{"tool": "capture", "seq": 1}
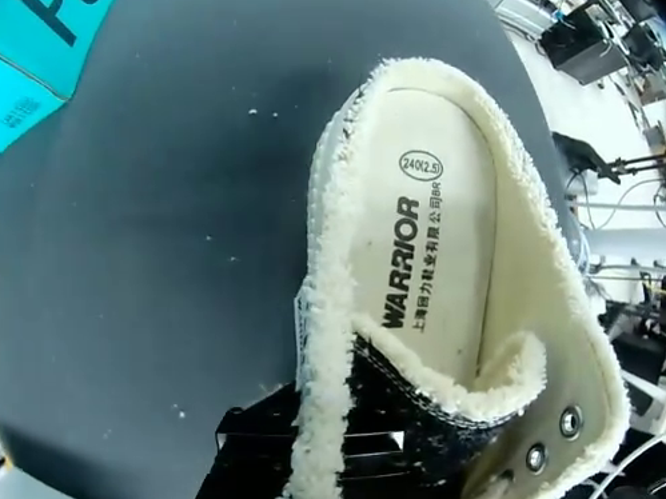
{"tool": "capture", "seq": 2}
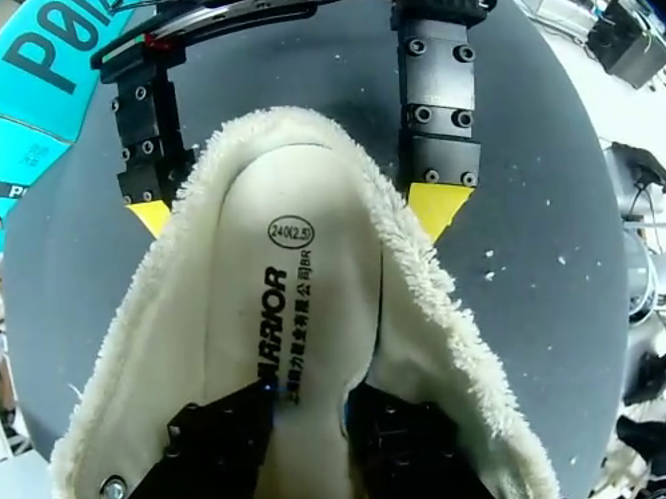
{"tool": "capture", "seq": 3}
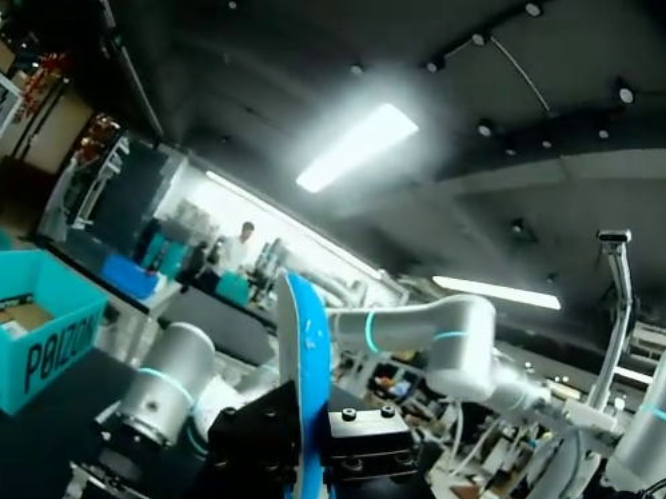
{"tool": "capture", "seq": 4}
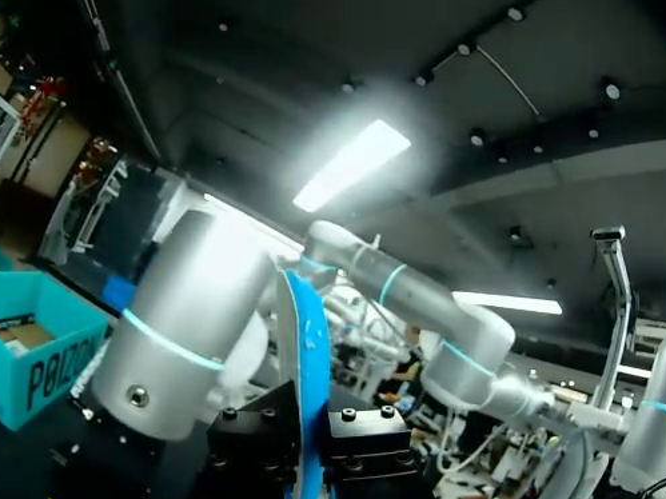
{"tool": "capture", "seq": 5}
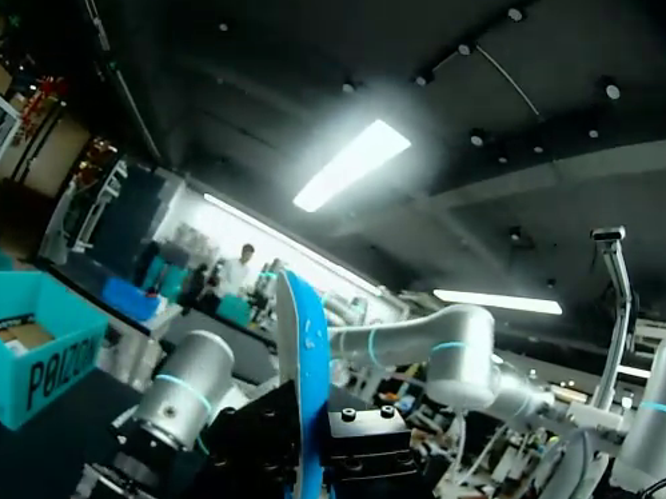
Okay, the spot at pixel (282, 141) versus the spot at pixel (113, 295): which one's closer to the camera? The spot at pixel (113, 295)
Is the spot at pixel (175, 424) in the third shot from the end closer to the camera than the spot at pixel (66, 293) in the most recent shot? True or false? True
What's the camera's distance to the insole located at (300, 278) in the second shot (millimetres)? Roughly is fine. 100 mm
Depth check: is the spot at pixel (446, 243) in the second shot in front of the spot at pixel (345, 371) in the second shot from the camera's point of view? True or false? False
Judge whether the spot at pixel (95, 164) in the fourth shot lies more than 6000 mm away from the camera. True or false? False
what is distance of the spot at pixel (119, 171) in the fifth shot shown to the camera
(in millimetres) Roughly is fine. 3065 mm
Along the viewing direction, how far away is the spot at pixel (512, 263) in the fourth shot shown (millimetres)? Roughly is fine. 2824 mm
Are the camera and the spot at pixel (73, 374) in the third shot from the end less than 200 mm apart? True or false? False
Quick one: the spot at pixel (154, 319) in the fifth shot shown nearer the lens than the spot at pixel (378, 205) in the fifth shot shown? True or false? True
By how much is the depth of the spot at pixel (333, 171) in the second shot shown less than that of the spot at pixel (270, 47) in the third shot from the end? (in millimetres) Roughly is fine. 1718 mm
